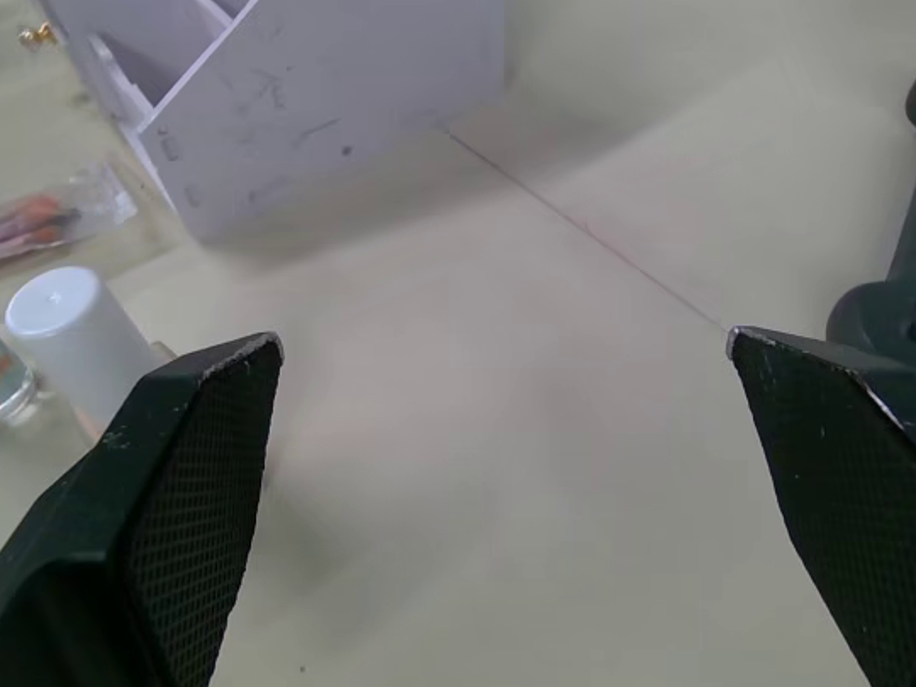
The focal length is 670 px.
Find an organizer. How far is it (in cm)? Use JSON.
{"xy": [263, 34], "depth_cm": 27.2}
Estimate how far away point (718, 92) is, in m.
0.363
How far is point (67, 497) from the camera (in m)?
0.058
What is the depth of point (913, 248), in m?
0.227
